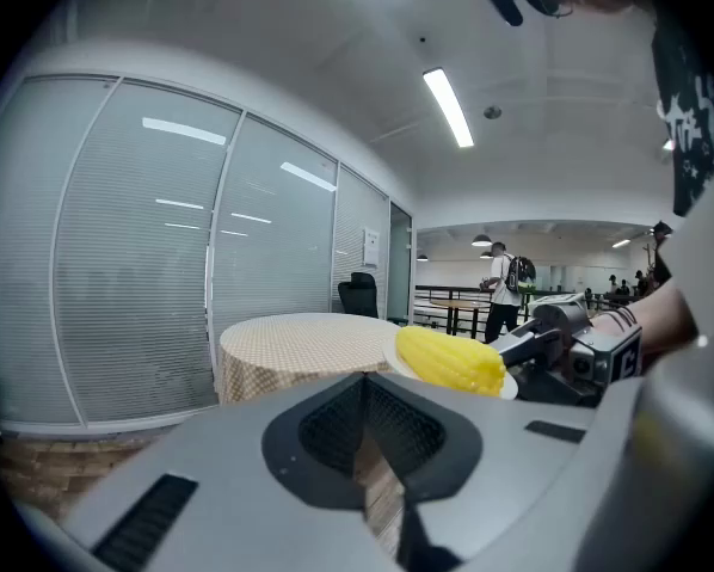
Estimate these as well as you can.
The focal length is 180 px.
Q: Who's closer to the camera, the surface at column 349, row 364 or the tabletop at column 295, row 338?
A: The surface at column 349, row 364
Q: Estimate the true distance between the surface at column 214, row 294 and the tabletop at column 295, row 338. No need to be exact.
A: 73 cm
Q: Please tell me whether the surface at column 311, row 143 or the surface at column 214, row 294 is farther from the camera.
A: The surface at column 311, row 143
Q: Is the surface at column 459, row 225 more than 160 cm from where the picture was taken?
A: Yes
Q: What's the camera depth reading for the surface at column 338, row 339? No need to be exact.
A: 82 cm
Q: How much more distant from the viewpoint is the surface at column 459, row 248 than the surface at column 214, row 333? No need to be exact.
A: 290 cm
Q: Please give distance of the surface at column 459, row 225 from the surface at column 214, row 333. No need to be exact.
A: 363 cm
